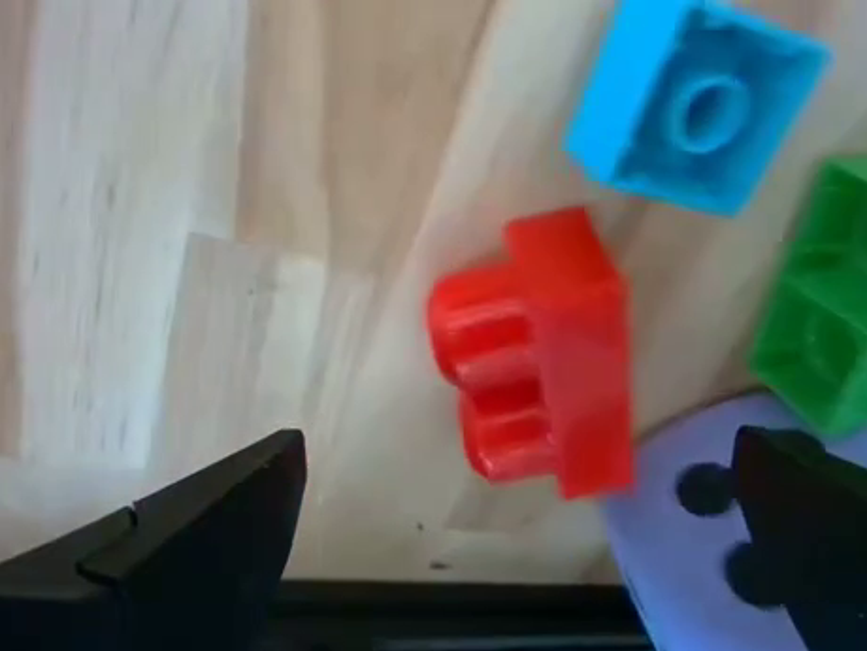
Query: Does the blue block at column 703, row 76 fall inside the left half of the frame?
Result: no
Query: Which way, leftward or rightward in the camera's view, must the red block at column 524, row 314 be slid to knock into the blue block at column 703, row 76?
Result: rightward
